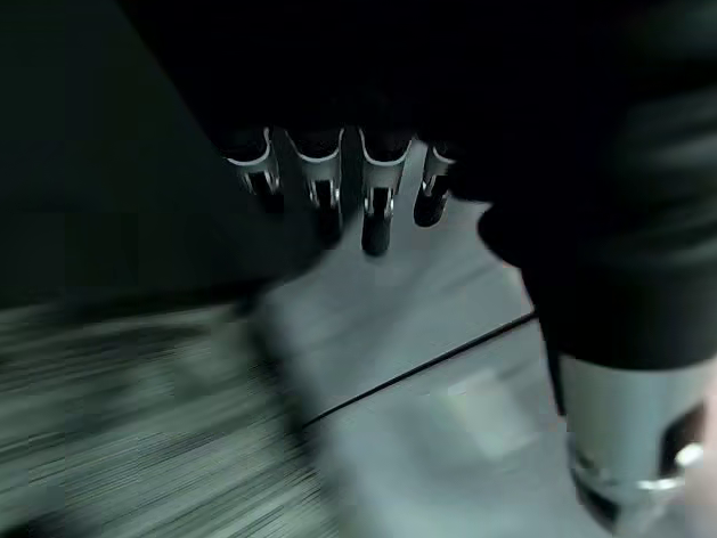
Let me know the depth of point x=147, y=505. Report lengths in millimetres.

478mm

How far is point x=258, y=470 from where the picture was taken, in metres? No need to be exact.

0.56m

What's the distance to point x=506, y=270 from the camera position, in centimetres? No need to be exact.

34cm

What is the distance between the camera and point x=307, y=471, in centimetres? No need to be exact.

59cm

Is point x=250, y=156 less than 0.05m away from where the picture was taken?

no

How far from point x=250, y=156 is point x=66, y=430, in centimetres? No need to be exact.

57cm

